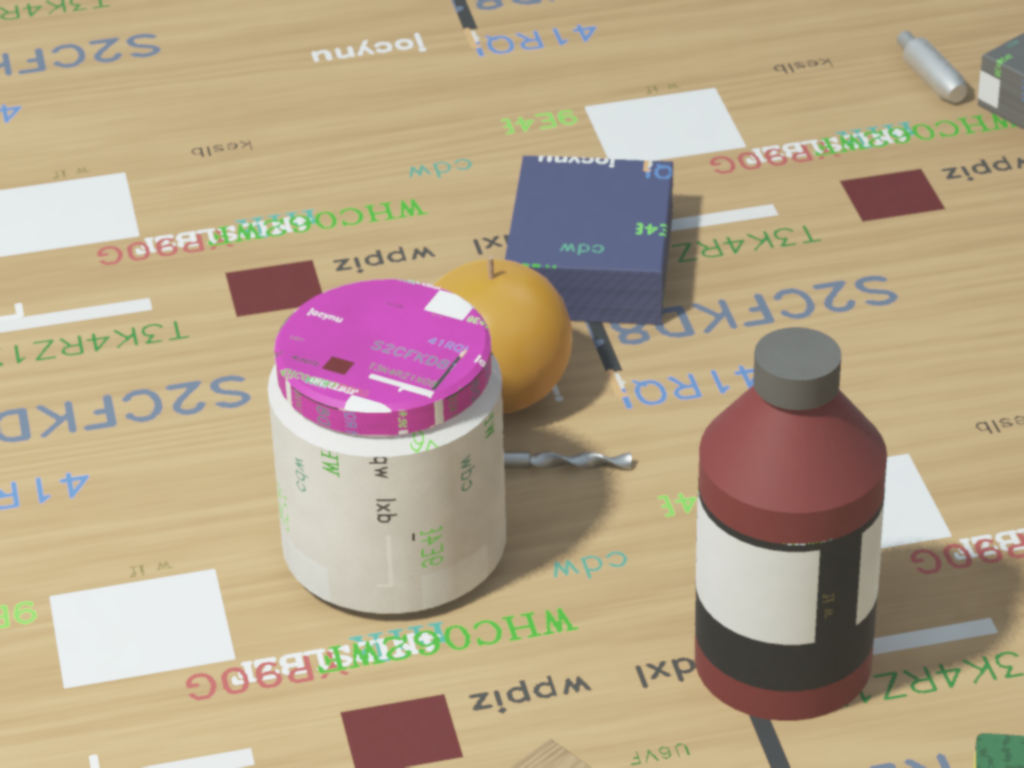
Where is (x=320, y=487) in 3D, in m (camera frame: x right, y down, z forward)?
(-0.071, 0.038, 1.098)

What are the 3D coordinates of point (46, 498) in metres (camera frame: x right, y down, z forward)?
(-0.187, 0.046, 1.194)

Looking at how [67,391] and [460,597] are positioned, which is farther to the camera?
[67,391]

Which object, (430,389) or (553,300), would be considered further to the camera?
(553,300)

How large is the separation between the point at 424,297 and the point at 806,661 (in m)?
0.199

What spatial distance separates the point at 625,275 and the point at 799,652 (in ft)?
0.815

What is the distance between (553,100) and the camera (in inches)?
55.79

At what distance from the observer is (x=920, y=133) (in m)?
1.388

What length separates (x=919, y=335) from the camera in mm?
1266

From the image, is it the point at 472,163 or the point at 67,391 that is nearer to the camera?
the point at 67,391

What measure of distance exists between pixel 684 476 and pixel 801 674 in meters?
0.146

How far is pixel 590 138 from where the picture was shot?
54.75 inches

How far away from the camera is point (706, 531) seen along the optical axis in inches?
41.59

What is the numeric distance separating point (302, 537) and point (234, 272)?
222mm

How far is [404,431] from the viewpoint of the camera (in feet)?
3.537

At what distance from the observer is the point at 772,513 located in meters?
1.026

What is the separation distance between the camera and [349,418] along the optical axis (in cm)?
107.5
